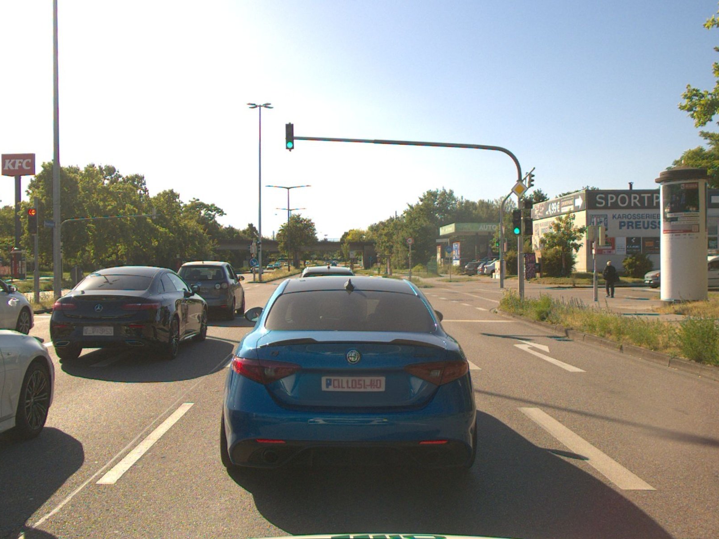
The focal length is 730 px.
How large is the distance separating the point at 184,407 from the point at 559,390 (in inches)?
184

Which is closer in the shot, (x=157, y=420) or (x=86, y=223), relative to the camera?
(x=157, y=420)

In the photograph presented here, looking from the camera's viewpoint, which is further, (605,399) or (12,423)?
(605,399)

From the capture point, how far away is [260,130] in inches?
2407

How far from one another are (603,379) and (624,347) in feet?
13.2

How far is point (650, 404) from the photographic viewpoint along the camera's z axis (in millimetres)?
8386

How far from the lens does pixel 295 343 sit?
15.4 ft

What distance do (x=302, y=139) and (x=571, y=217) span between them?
3386 cm

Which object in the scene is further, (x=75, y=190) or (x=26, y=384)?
(x=75, y=190)

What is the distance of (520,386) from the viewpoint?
31.2ft

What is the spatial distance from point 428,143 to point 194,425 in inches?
753

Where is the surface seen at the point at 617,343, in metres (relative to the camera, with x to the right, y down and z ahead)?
(5.03, 1.38, 14.25)

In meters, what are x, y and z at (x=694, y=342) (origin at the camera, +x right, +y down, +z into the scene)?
(5.24, 1.08, 11.44)

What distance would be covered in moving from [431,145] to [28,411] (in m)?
20.0

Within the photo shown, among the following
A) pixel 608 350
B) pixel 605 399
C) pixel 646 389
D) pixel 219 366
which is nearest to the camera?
pixel 605 399

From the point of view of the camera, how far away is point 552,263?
5495 centimetres

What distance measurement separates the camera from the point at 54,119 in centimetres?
2514

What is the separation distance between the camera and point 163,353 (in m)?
11.4

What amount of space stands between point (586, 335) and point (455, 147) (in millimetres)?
10297

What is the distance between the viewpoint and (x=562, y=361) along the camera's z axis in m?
12.3

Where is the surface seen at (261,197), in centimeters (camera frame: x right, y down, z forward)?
(-831, -581, 6126)

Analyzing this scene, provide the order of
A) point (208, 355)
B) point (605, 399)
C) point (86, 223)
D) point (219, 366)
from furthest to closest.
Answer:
point (86, 223) → point (208, 355) → point (219, 366) → point (605, 399)

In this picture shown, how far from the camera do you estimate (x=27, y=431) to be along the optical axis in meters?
6.14
